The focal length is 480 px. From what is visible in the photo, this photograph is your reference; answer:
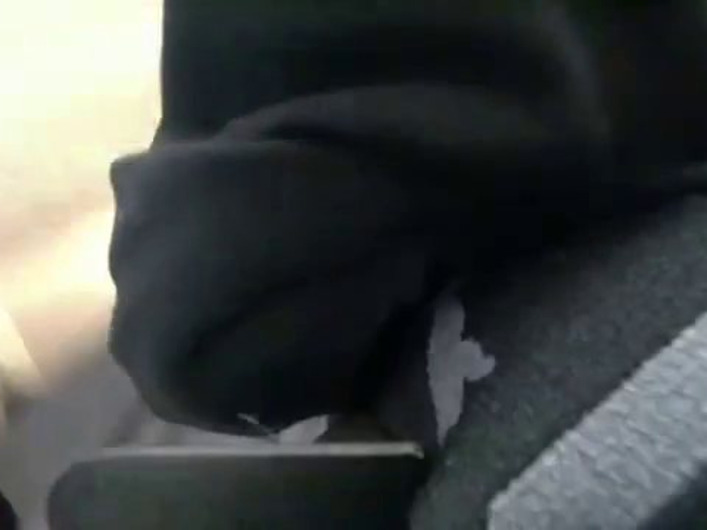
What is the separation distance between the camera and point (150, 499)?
0.037m

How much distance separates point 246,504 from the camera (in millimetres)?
36

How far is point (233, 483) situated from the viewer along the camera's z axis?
35 millimetres

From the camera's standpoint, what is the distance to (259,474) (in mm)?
35

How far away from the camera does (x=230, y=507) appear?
37mm
